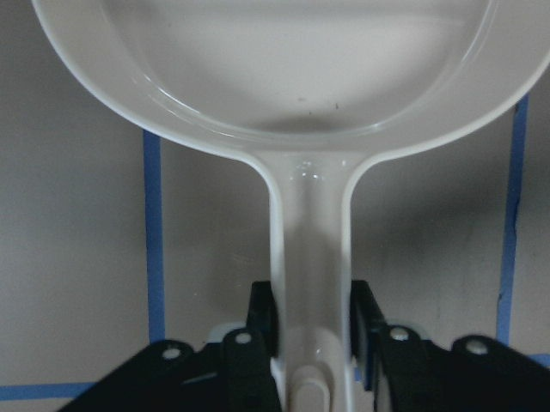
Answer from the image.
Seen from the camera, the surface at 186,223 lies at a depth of 25.4 cm.
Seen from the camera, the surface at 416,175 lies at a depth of 26.8 cm.
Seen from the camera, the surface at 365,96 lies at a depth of 21.1 cm.
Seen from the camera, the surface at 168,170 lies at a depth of 24.8 cm.
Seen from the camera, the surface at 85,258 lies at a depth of 24.9 cm.
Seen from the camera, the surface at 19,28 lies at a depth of 22.9 cm.
